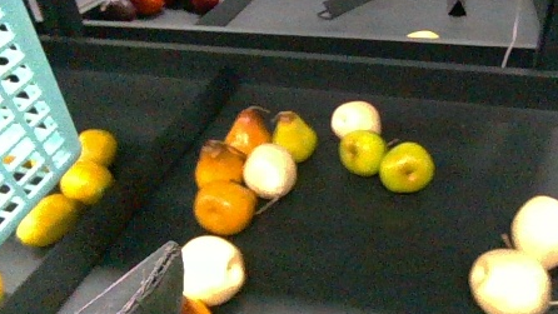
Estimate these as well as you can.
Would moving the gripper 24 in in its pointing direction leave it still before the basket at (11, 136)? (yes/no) no
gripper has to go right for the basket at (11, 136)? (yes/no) no
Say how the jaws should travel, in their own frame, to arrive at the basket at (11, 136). 10.5 in left, 4.3 in down and 10.2 in forward
